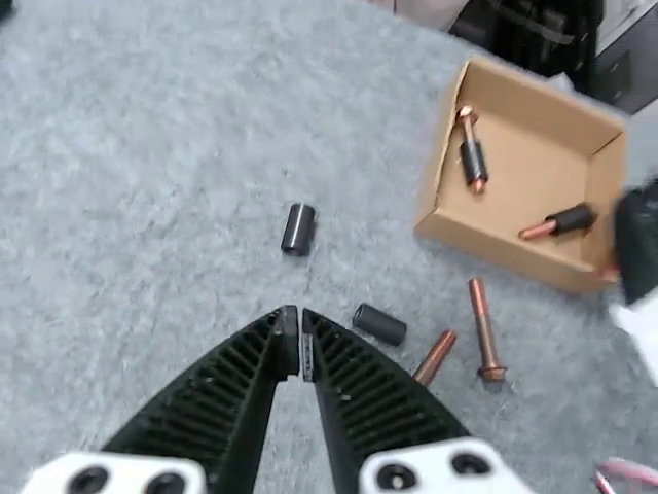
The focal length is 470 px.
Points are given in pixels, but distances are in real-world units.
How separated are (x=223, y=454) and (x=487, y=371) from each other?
10.61 inches

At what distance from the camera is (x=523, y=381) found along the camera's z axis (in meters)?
0.33

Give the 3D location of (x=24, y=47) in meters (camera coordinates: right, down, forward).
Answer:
(-0.227, -0.150, 0.363)

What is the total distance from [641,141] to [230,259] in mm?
400

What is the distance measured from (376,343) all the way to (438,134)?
0.582ft

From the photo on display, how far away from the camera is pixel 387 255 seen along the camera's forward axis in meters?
0.35

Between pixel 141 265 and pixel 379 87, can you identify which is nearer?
pixel 141 265

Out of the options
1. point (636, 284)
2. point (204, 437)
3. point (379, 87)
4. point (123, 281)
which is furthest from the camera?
point (379, 87)

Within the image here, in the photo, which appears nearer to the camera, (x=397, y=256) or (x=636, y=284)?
(x=636, y=284)

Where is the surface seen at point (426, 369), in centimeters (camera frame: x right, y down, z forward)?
(7.3, 8.6, 31.1)

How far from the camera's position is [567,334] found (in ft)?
1.14

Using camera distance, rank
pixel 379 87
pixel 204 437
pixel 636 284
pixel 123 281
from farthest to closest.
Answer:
pixel 379 87 → pixel 123 281 → pixel 636 284 → pixel 204 437

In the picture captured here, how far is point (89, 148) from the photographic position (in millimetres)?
340

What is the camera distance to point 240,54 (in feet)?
1.30

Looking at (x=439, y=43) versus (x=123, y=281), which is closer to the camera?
(x=123, y=281)

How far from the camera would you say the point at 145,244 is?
1.056 feet

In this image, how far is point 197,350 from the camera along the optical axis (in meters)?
0.30

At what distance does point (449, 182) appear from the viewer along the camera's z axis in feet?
1.25

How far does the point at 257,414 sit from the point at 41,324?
24.3 cm

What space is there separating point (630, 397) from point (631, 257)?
0.15 meters

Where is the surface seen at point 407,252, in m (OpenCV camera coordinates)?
(0.069, 0.009, 0.351)

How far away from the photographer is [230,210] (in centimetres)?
34.2

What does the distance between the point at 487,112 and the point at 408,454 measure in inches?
15.36
